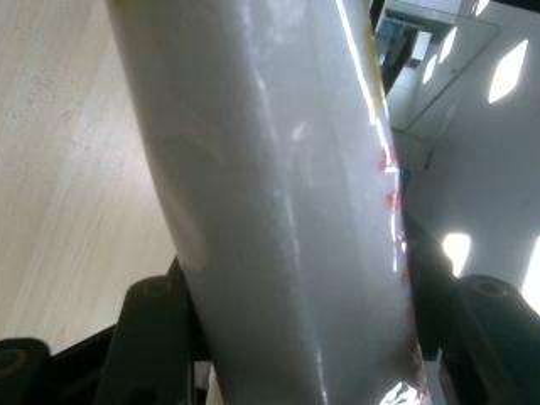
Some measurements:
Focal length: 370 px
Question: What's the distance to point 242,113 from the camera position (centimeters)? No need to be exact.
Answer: about 6 cm

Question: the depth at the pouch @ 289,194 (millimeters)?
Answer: about 59 mm

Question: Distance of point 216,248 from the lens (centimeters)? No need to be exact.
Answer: about 6 cm

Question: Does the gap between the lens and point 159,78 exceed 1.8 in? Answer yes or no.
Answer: yes

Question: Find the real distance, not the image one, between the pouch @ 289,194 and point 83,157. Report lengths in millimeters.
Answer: about 239 mm

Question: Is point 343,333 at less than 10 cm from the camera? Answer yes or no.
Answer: yes

